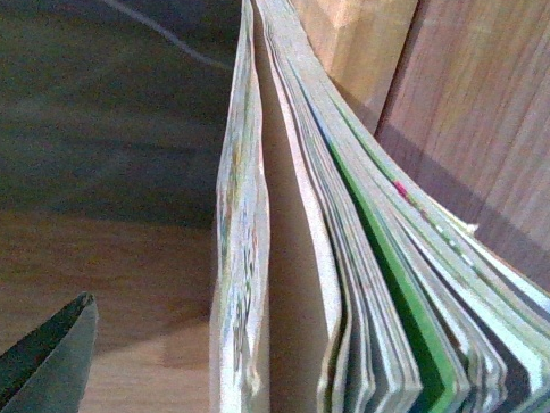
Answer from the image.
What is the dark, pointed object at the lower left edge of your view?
A gripper finger
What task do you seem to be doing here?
Handling books or magazines
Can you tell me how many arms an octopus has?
An octopus has eight arms.
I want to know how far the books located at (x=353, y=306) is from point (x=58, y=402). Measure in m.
Approx. 0.057 m
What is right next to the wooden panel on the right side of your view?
Books or magazines
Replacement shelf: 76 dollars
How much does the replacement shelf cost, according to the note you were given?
The replacement shelf costs 76 dollars.
